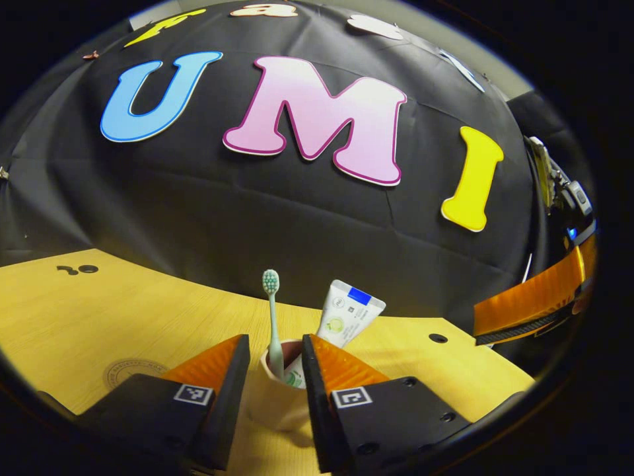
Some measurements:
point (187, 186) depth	35.5 centimetres
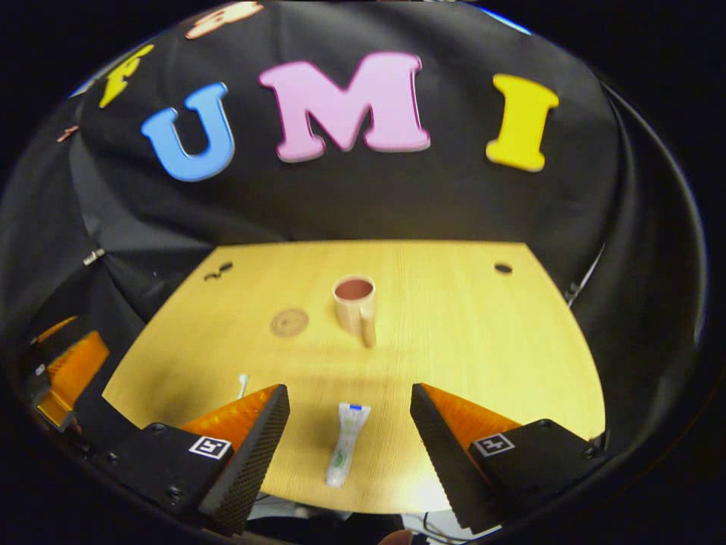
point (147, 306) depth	73.0 centimetres
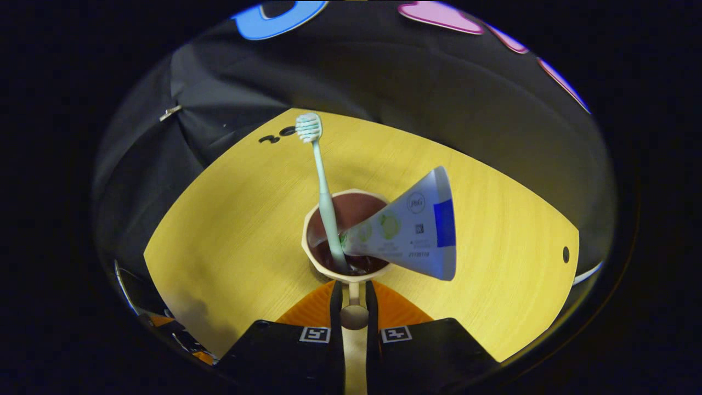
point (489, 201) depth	25.7 centimetres
